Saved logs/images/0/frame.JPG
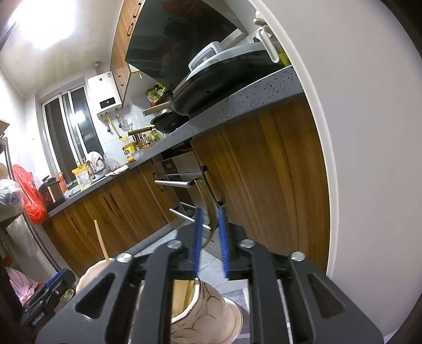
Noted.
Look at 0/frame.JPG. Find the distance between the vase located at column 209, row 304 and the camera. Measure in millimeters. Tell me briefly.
It's about 123 millimetres away.

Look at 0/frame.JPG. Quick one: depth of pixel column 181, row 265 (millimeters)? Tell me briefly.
69 millimetres.

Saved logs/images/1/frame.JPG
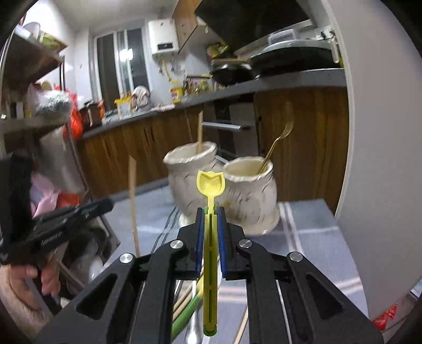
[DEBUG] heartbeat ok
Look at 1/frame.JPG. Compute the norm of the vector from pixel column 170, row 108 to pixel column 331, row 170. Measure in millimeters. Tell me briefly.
About 1389 millimetres, straight-line.

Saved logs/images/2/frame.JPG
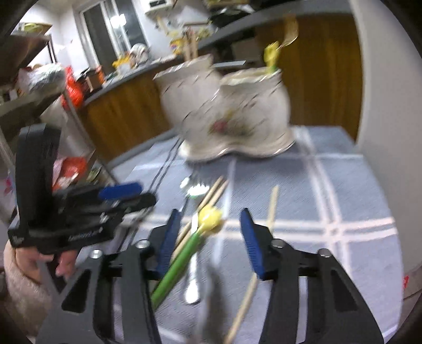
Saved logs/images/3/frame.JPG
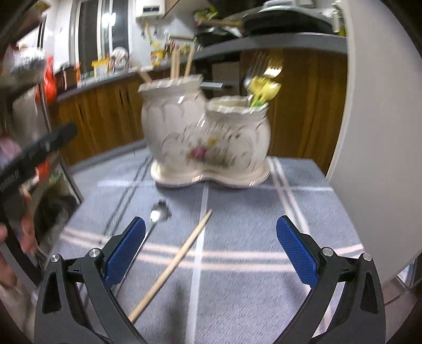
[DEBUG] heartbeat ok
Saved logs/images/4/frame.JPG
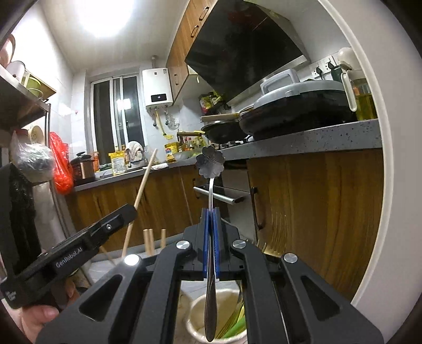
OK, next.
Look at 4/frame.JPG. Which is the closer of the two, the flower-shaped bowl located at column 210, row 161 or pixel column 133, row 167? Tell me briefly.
It looks like the flower-shaped bowl located at column 210, row 161 is nearer.

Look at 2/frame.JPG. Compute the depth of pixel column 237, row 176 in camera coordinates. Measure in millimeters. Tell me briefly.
About 217 millimetres from the camera.

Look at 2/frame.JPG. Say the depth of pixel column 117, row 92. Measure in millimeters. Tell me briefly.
1175 millimetres, roughly.

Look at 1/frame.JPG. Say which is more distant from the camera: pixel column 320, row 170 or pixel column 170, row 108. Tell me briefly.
Pixel column 170, row 108 is more distant.

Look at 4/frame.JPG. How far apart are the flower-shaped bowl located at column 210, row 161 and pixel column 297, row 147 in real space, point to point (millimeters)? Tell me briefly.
It comes to 238 millimetres.

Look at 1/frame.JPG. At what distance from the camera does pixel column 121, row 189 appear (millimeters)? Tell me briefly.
It's roughly 1496 millimetres from the lens.

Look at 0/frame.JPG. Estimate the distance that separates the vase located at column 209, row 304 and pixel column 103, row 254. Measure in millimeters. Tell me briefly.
About 1580 millimetres apart.

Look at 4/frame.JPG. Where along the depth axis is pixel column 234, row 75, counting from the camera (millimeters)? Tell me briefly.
Approximately 1057 millimetres.

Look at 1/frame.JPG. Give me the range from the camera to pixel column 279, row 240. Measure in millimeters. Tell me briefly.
About 238 millimetres from the camera.

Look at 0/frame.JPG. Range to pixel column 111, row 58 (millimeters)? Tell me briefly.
Close to 1357 millimetres.

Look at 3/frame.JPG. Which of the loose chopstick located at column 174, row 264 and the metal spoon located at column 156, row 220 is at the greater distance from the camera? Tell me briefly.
The metal spoon is the more distant one.

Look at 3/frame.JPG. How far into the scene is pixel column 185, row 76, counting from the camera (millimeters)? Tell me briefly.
About 205 millimetres.

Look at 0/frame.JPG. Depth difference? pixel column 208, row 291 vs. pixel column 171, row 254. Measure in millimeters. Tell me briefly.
The gap is 64 millimetres.

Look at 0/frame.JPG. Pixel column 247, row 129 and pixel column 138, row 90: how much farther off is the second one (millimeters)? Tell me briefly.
1218 millimetres.

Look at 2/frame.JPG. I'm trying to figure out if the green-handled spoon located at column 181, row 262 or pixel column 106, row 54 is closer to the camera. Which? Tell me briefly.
That would be the green-handled spoon located at column 181, row 262.

